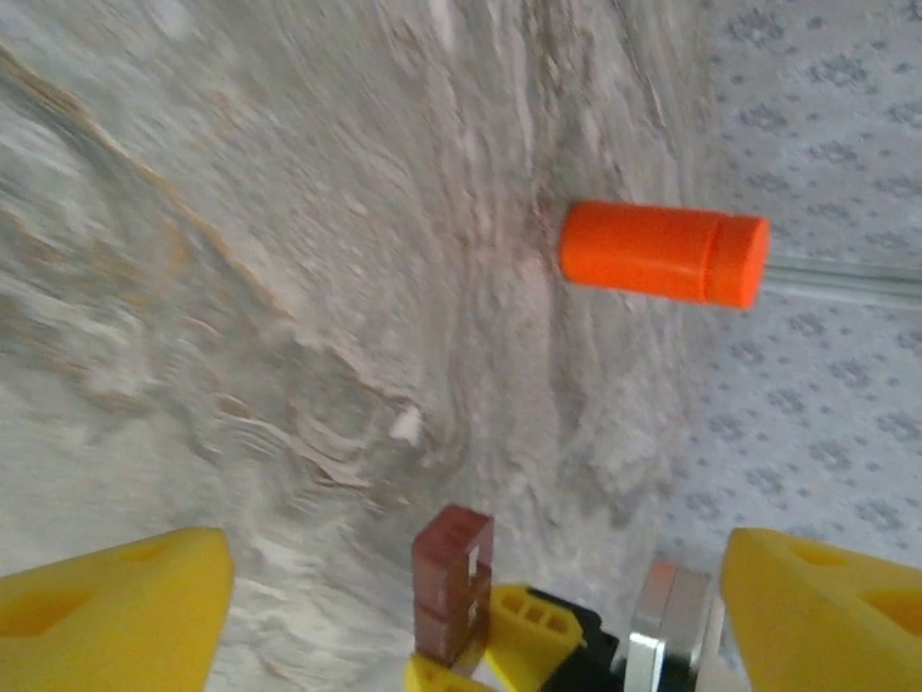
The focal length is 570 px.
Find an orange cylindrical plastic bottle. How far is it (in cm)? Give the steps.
Pixel: (693, 255)
Edges: (562, 237), (764, 265)
Span in the image = √((764 - 562)² + (265 - 237)²) = 204 px
True span ≈ 11.3 cm
Distance from the camera = focal length × true span / span in the image = 570 × 11.3 / 204 = 31.6 cm
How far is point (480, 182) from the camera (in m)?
0.272
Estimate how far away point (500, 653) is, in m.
0.272
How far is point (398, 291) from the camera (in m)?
0.241
